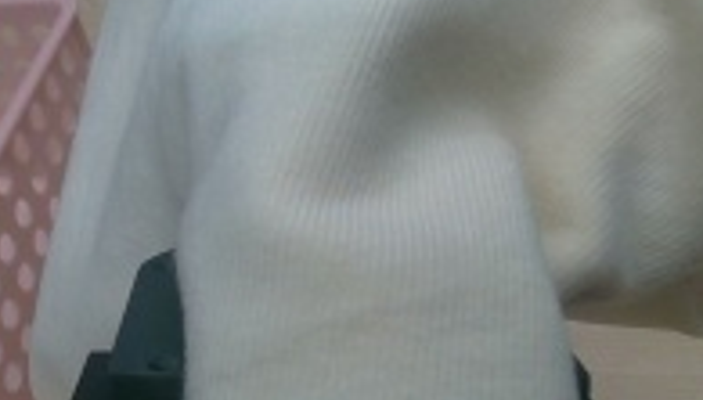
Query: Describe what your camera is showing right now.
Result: A pale, ribbed knit fabric fills most of the view, hanging in soft folds close to the camera. Dark gripper parts show behind it near the bottom, and a pink container with rows of holes stands at the left edge. The image is rather blurry.
Query: What is the depth value of point [52, 142]? Roughly is fine. Don't use digits.
Result: Twenty-six centimetres
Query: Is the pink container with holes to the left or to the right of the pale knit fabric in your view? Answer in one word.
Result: Left
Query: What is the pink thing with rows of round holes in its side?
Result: A plastic basket
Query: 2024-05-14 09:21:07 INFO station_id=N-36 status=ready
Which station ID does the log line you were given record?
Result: N-36
